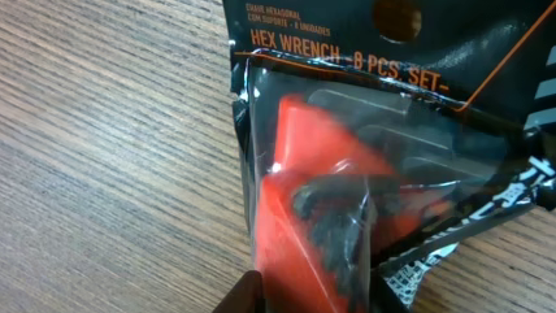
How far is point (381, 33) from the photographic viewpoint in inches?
3.03

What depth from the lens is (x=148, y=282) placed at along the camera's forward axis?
14.7 cm

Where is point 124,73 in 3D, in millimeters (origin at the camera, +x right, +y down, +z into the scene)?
(-42, -23, 118)

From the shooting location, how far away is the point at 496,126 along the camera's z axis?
7.5 centimetres

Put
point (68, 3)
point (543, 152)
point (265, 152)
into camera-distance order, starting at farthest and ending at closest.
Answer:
point (68, 3)
point (265, 152)
point (543, 152)

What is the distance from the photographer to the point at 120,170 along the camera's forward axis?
0.133 m

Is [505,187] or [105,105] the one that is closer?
[505,187]

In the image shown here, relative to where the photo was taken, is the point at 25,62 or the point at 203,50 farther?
the point at 25,62

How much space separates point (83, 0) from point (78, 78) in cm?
2.3

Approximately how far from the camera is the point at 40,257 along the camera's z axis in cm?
16.4

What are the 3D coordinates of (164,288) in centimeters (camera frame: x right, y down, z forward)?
(-3.7, 4.4, 14.5)

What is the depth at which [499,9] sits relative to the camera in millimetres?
66

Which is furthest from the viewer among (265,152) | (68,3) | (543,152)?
(68,3)

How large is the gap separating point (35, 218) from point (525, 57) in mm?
160

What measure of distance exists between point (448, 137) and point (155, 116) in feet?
0.258

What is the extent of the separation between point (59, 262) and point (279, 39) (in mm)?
126

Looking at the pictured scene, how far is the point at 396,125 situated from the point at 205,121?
0.053m

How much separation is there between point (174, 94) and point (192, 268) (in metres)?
0.056

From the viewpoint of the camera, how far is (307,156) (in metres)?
0.089

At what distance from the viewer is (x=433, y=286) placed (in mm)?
107

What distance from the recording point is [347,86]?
8.5 cm

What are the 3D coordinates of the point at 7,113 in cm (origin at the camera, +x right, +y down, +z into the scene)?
(-8.7, -1.4, 14.2)
